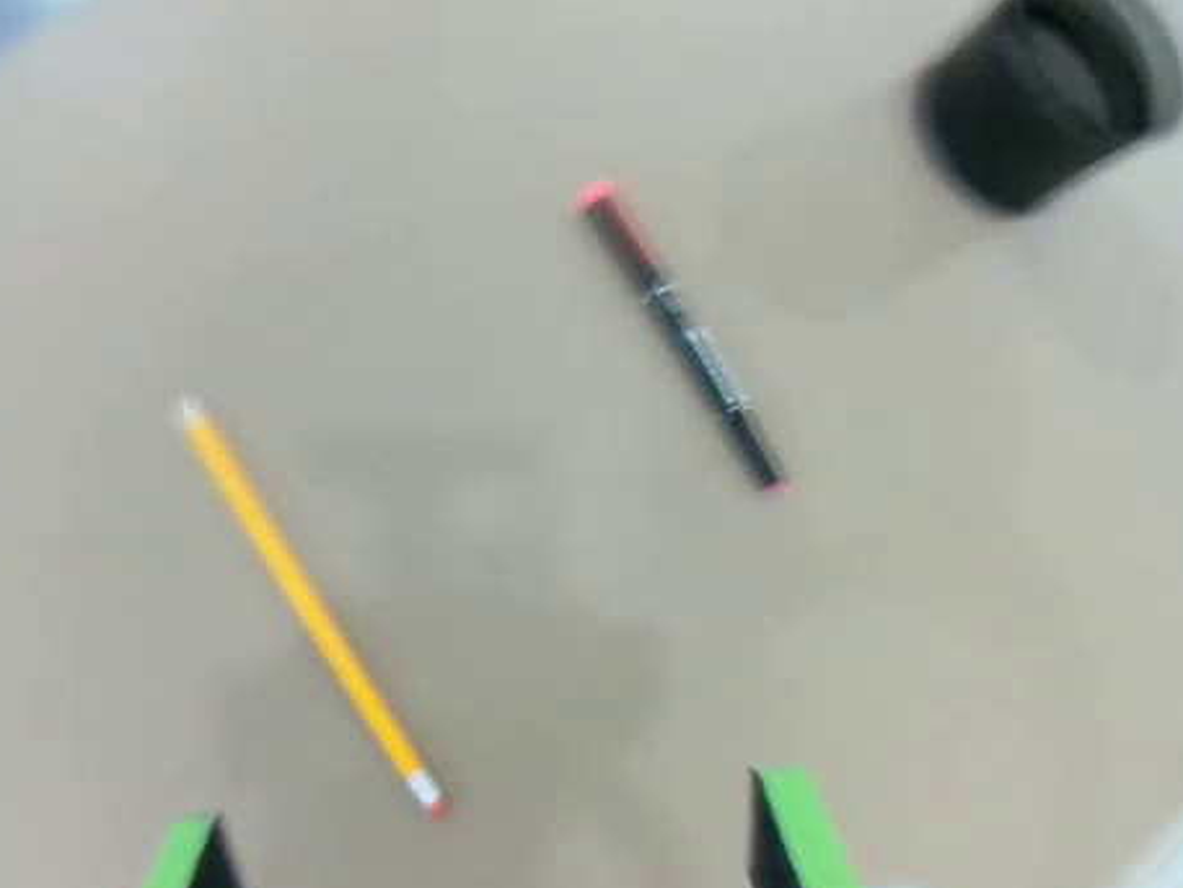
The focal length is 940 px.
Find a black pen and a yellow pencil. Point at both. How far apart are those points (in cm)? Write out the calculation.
Black pen: pixel (596, 203), depth ≈ 34.3 cm
Yellow pencil: pixel (205, 441), depth ≈ 34.4 cm
Offset across the image ≈ 17.5 cm
Depth offset = 34.4 - 34.3 = 0.1 cm
Total distance = √(offset across the image² + depth offset²) = √(17.5² + 0.1²) = 17.5 cm
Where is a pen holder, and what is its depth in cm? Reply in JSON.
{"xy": [1098, 81], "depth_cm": 30.4}
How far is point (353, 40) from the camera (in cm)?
35.1
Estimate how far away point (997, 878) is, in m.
0.350
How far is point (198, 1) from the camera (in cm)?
35.0
